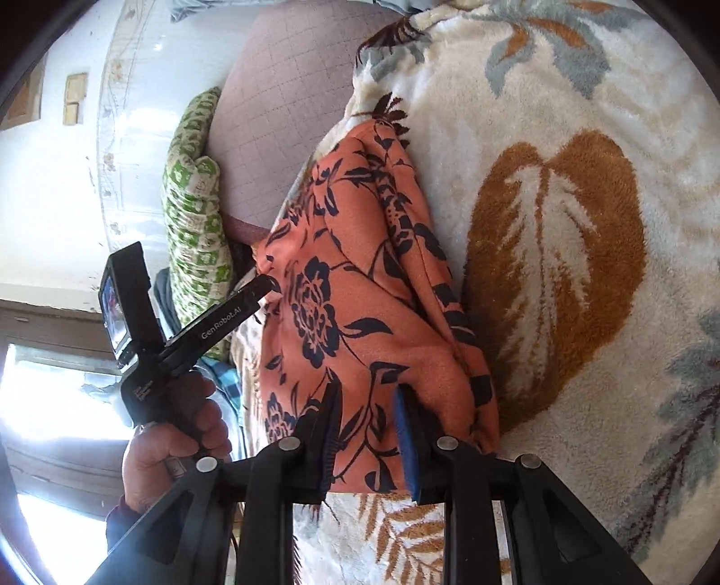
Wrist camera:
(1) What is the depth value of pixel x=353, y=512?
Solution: Close to 21.0 centimeters.
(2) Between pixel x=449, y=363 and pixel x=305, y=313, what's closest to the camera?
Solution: Pixel x=449, y=363, it seems.
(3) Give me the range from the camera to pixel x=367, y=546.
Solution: 18.4 centimeters from the camera.
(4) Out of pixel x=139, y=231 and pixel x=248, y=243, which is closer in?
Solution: The closer one is pixel x=248, y=243.
